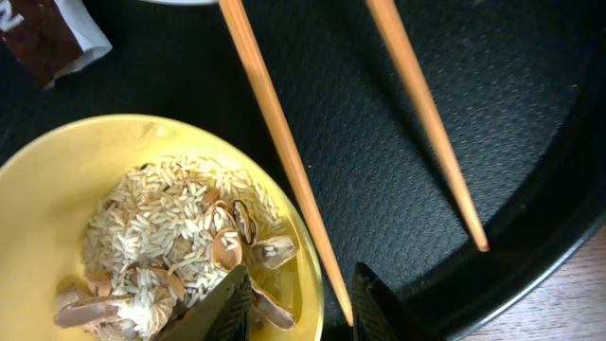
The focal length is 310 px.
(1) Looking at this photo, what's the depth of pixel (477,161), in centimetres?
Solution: 13.9
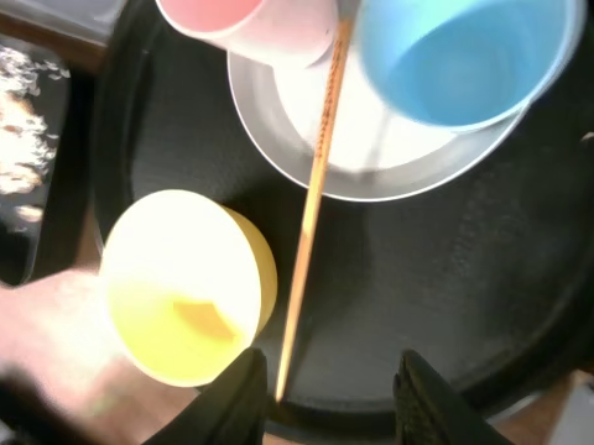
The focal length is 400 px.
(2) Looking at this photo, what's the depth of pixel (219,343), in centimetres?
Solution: 28.3
